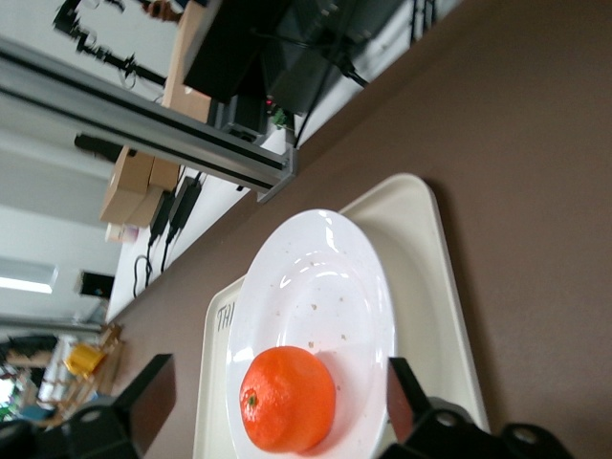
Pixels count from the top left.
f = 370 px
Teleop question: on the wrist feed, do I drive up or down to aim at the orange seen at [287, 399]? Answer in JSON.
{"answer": "down"}
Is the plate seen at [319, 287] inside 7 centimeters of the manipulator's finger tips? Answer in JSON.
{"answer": false}
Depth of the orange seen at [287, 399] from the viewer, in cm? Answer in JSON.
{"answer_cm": 25.5}
